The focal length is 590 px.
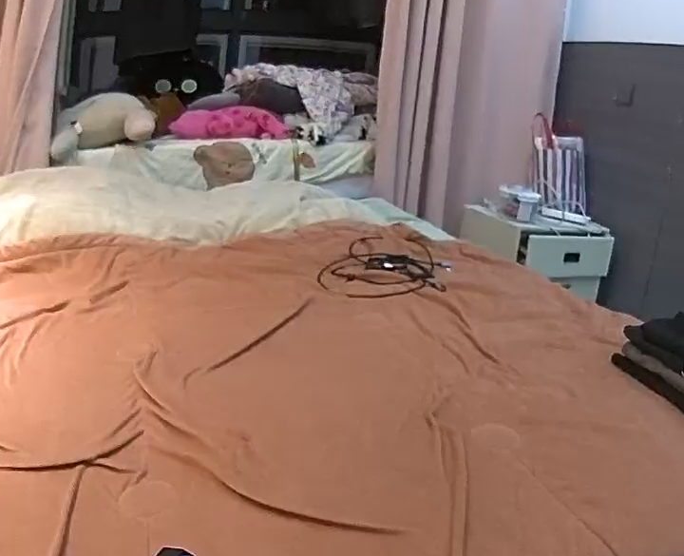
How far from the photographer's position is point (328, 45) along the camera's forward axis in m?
2.64

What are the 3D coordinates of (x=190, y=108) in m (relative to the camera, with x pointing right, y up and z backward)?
(-0.568, 0.627, -2.041)

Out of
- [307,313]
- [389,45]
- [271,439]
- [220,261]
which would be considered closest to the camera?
[271,439]

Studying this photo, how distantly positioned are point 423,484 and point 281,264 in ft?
2.29

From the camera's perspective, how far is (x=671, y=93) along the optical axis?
1.58 m

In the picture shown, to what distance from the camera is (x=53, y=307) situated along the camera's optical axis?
3.057ft

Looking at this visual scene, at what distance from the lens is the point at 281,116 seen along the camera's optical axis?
78.13 inches

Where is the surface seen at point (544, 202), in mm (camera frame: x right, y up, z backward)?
(684, 271, -1911)

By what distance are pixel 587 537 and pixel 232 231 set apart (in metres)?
1.04

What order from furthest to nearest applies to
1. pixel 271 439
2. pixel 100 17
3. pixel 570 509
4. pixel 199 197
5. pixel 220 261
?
pixel 100 17 → pixel 199 197 → pixel 220 261 → pixel 271 439 → pixel 570 509

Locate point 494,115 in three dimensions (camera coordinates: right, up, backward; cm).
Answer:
(50.9, 57.9, -193.7)

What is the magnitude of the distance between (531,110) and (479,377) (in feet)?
5.03

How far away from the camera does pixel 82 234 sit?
1126mm

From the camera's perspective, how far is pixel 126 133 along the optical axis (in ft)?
5.72

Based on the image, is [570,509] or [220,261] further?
[220,261]

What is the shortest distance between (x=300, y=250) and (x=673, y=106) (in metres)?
1.27

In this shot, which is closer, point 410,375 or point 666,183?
point 410,375

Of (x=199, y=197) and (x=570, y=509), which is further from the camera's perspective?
(x=199, y=197)

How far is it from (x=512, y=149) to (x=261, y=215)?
3.538 ft

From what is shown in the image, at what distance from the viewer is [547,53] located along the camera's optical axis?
1.93 metres

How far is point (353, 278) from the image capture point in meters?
1.08

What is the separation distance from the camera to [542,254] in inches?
68.81

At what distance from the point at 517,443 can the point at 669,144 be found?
4.812 ft
